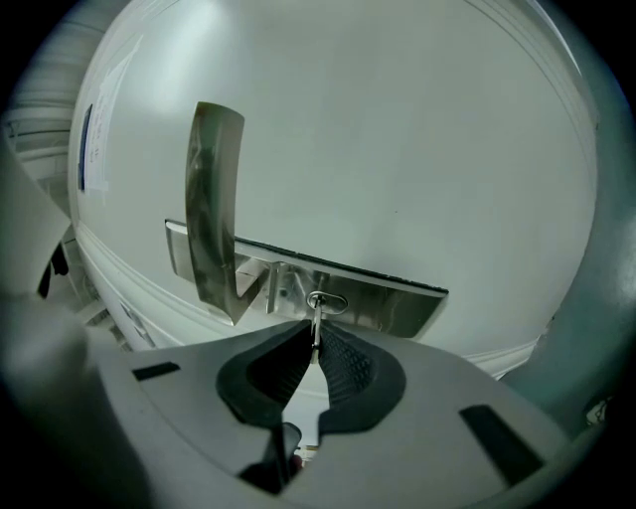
The 3D distance between the lever handle located at (214,200) and the brushed-metal lock plate located at (388,299) comes to 156 millimetres.
The depth at pixel (354,281) is 127 millimetres.
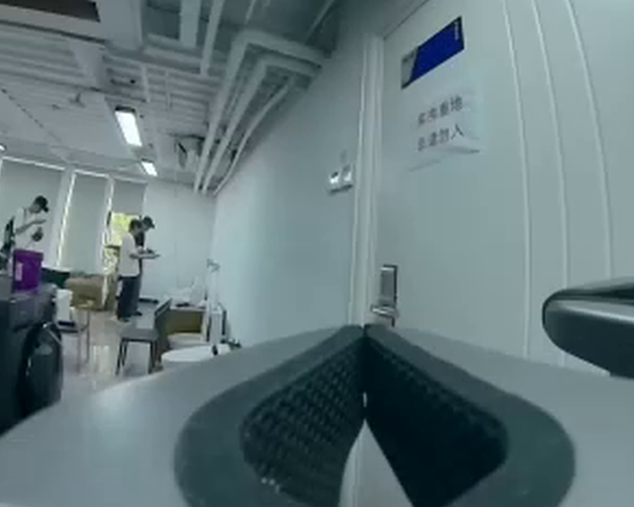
The 3D distance between the lock plate located at (384,290) and pixel (107,260) comes to 4440 millimetres.
The depth at pixel (245,144) is 3318 millimetres.
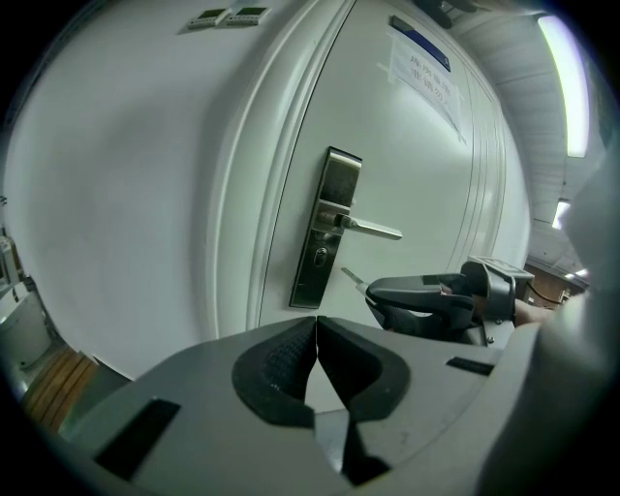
The 3D distance between pixel (216,187) and the keyhole located at (322,256) comes to 218 millimetres.
The depth at the keyhole located at (322,256) is 277 millimetres.
